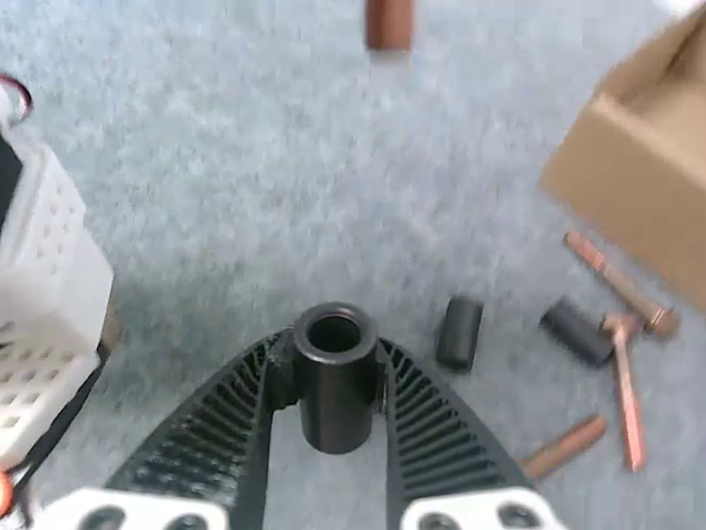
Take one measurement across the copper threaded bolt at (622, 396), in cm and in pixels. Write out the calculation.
True size: about 7.1 cm
Endpoints: (620, 314), (625, 460)
Apparent size = sqrt((625 - 620)^2 + (460 - 314)^2) = 146 px
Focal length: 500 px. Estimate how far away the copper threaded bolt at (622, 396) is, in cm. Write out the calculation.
Depth = focal length * true size / apparent size = 500 * 7.1 / 146 = 24.3 cm
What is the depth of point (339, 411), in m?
0.12
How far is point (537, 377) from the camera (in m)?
0.25
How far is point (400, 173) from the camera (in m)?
0.31
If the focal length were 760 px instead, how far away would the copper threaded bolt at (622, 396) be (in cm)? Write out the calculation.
Depth = focal length * true size / apparent size = 760 * 7.1 / 146 = 37.0 cm
